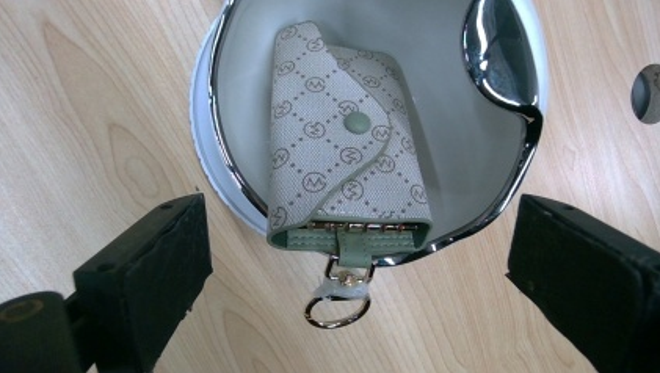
Q1. Give me the depth of point <43, 218>. No need to be exact.
A1. Roughly 180 mm.

Q2. Give me the depth of point <311, 28>. No need to be exact.
A2. Roughly 158 mm.

Q3. Give me the depth of point <35, 93>. No need to be exact.
A3. Roughly 172 mm.

Q4. Give me the depth of point <242, 292>. No need to be exact.
A4. Roughly 213 mm.

Q5. Give me the depth of point <558, 141>. No need to be exact.
A5. Roughly 266 mm.

